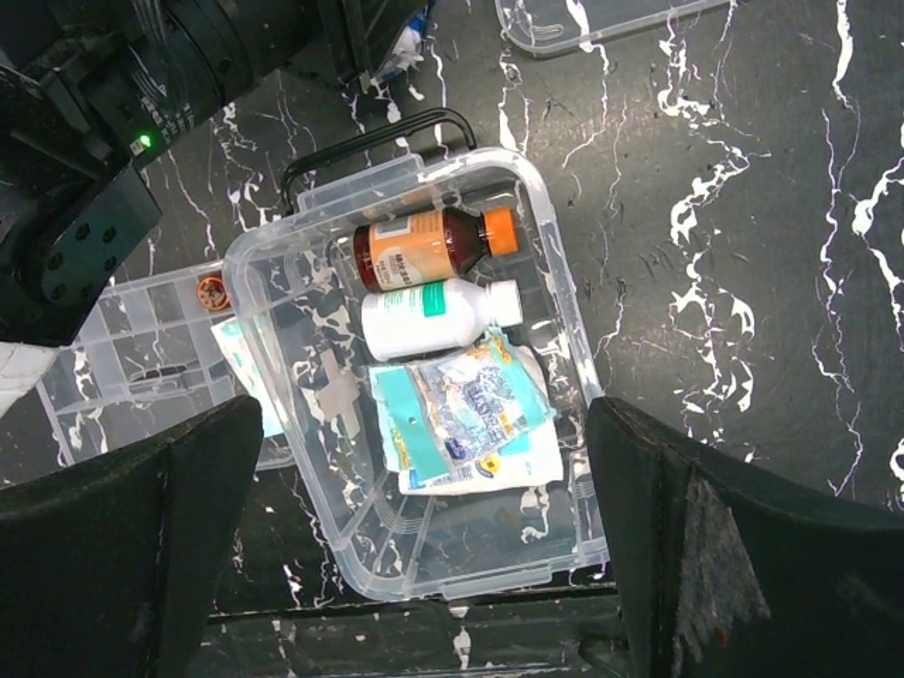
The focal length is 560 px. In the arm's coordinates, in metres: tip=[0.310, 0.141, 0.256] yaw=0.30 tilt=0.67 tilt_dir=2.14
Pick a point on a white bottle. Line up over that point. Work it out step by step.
White bottle: at (444, 314)
Going straight down, the gripper lands at: (498, 294)
Offset right in the image ≈ -0.032 m
Offset up in the image ≈ -0.011 m
Image right, in the arm's axes = (cos(yaw), sin(yaw)) = (cos(0.30), sin(0.30)) = (0.955, 0.296)
Image up, in the arm's axes = (-sin(yaw), cos(yaw)) = (-0.296, 0.955)
Move = offset right · image right + offset up · image up = -0.032 · (0.955, 0.296) + (-0.011) · (-0.296, 0.955) = (-0.027, -0.020) m
Goal = tip + move = (0.310, 0.141) + (-0.027, -0.020) = (0.283, 0.121) m
Distance to move = √((-0.027)² + (-0.020)²) = 0.034 m
Lined up to begin with (within 0.02 m)? 0.034 ≥ 0.02, so no
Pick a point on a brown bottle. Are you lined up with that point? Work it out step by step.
Brown bottle: at (431, 246)
Going straight down, the gripper lands at: (498, 294)
Offset right in the image ≈ -0.040 m
Offset up in the image ≈ 0.030 m
Image right, in the arm's axes = (cos(yaw), sin(yaw)) = (cos(0.30), sin(0.30)) = (0.955, 0.296)
Image up, in the arm's axes = (-sin(yaw), cos(yaw)) = (-0.296, 0.955)
Move = offset right · image right + offset up · image up = -0.040 · (0.955, 0.296) + 0.030 · (-0.296, 0.955) = (-0.047, 0.017) m
Goal = tip + move = (0.310, 0.141) + (-0.047, 0.017) = (0.263, 0.158) m
Distance to move = √((-0.047)² + 0.017²) = 0.050 m
Lined up (within 0.02 m)? 0.050 ≥ 0.02, so no
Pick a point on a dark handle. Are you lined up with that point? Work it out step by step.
Dark handle: at (434, 116)
Going straight down, the gripper lands at: (498, 294)
Offset right in the image ≈ -0.048 m
Offset up in the image ≈ 0.110 m
Image right, in the arm's axes = (cos(yaw), sin(yaw)) = (cos(0.30), sin(0.30)) = (0.955, 0.296)
Image up, in the arm's axes = (-sin(yaw), cos(yaw)) = (-0.296, 0.955)
Move = offset right · image right + offset up · image up = -0.048 · (0.955, 0.296) + 0.110 · (-0.296, 0.955) = (-0.078, 0.091) m
Goal = tip + move = (0.310, 0.141) + (-0.078, 0.091) = (0.232, 0.232) m
Distance to move = √((-0.078)² + 0.091²) = 0.120 m
Lined up (within 0.02 m)? 0.120 ≥ 0.02, so no
